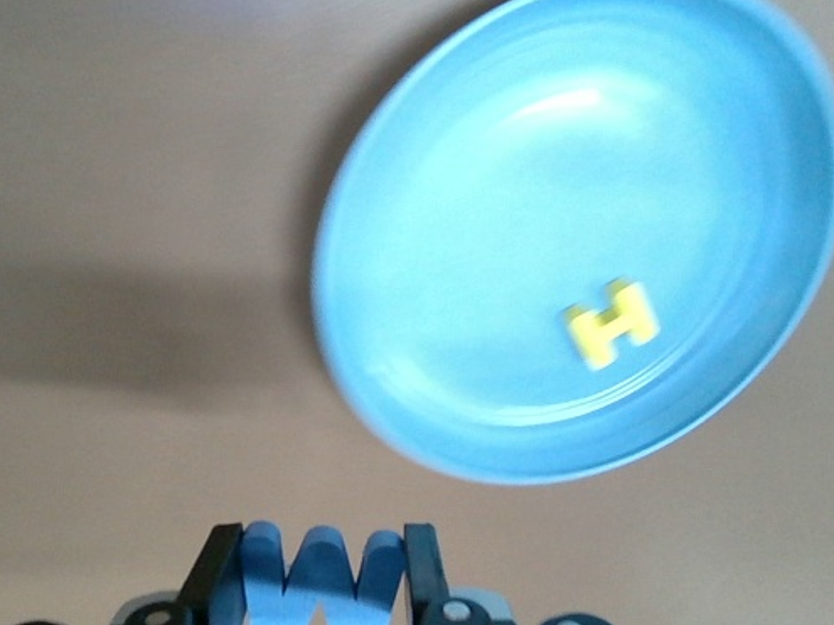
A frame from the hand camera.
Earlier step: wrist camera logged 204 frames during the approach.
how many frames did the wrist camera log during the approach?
It logged 204 frames during the approach.
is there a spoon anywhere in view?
No, there's no spoon in view.
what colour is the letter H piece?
The letter H piece is yellow.
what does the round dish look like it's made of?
Probably plastic
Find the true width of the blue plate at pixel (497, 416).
194 mm
